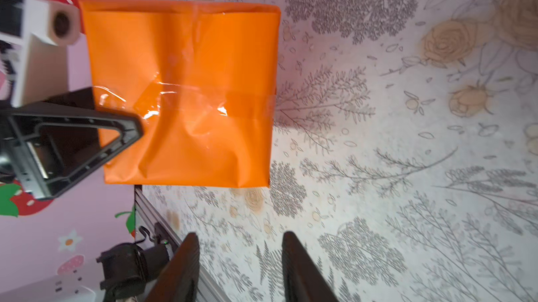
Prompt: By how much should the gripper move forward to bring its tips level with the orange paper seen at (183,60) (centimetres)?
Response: 9.8 cm

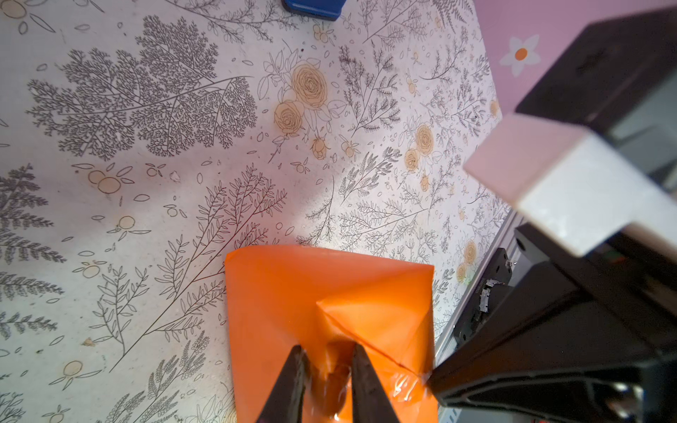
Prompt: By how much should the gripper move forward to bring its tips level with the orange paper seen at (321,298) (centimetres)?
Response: 0.9 cm

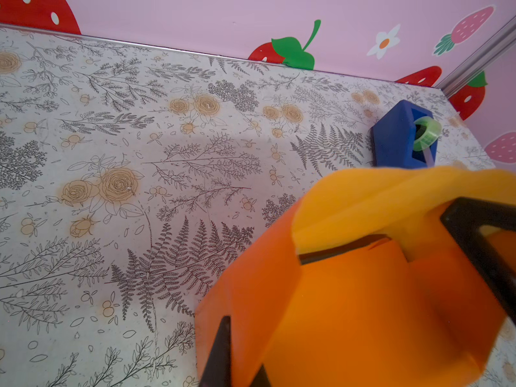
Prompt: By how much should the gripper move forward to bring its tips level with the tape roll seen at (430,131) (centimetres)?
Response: 26.0 cm

